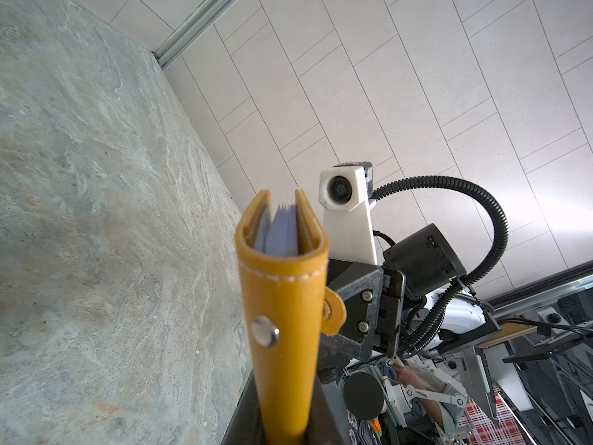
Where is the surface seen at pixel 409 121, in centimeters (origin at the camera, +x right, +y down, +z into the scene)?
(28.3, -23.7, 65.8)

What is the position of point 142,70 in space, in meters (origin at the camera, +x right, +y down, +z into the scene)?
(-0.357, -0.326, 0.572)

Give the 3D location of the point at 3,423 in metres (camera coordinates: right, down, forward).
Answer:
(-0.208, 0.132, 0.156)

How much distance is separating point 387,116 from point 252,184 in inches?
15.96

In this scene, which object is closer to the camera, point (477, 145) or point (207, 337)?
point (207, 337)

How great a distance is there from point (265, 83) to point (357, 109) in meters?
0.260

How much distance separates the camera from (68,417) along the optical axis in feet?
0.616

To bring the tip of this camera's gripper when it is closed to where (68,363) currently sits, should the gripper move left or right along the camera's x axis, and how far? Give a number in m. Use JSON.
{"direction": "left", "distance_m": 0.199}

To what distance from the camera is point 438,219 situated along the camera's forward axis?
0.686 metres

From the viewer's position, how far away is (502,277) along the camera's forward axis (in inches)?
26.93

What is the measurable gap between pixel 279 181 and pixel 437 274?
55.4cm

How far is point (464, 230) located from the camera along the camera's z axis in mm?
680

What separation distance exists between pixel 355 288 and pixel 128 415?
253 millimetres

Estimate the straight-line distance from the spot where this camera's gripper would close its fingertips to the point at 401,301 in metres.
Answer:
0.142

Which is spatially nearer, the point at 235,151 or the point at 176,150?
the point at 176,150

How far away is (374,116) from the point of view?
0.669m

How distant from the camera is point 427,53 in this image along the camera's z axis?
0.628 meters

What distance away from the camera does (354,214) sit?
213mm

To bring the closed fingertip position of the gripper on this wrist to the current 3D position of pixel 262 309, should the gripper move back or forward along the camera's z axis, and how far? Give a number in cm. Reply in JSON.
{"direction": "back", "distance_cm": 4.0}

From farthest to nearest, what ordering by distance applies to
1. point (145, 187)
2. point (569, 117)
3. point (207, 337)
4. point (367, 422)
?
point (367, 422) > point (569, 117) > point (145, 187) > point (207, 337)

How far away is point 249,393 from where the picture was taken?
0.067m

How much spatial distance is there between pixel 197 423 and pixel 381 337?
0.853 feet

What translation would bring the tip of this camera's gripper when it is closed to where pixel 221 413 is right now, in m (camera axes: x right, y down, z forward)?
(-0.100, 0.194, 0.238)

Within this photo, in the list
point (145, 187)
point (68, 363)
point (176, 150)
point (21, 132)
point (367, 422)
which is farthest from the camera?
point (367, 422)

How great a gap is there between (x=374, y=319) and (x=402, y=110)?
607mm

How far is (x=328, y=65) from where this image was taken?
0.664 metres
